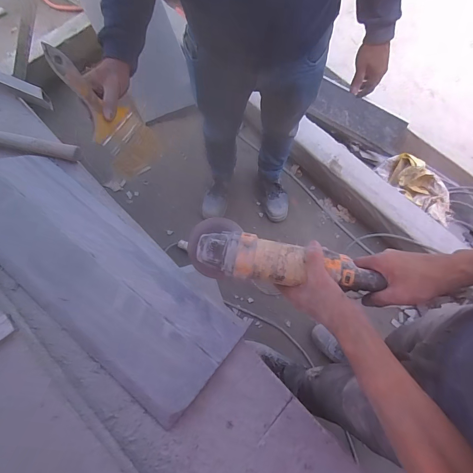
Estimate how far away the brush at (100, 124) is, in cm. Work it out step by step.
Opposite edges: (41, 42), (139, 127)
Actual size parallel to the image plane ~ 21.3 cm
Size in pixels = sqrt((139 - 41)**2 + (127 - 42)**2) = 130 px
Focal length ~ 310 px
Depth = focal length * actual size / size in pixels = 310 * 21.3 / 130 = 50.8 cm
